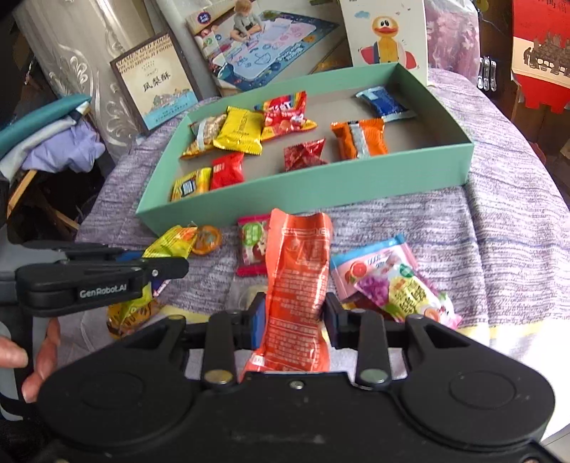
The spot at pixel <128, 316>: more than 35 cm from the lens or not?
No
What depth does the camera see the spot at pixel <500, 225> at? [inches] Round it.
Its depth is about 8 in.
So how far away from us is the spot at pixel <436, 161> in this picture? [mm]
Roughly 220 mm.
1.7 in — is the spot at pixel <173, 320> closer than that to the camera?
No
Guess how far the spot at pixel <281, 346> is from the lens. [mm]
It's 126 mm away.
